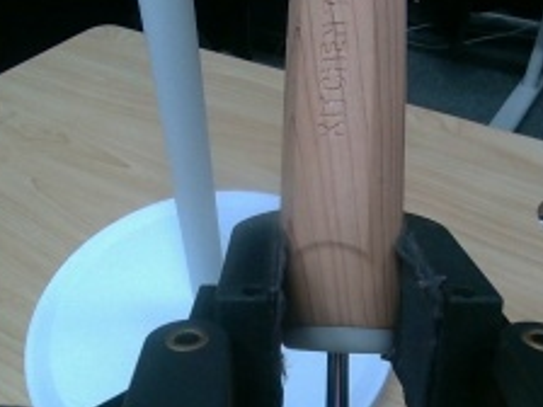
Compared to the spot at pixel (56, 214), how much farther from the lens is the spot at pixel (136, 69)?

Roughly 16.7cm.

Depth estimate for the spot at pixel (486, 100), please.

Roughly 157.4cm.

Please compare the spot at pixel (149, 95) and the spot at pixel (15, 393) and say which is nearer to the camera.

The spot at pixel (15, 393).

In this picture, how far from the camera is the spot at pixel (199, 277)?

Roughly 28.3cm.

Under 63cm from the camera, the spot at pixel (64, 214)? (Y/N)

Y.

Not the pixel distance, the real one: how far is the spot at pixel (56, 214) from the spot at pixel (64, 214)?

Roughly 0.5cm.

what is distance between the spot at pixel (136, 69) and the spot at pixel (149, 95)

Roughly 5.8cm.

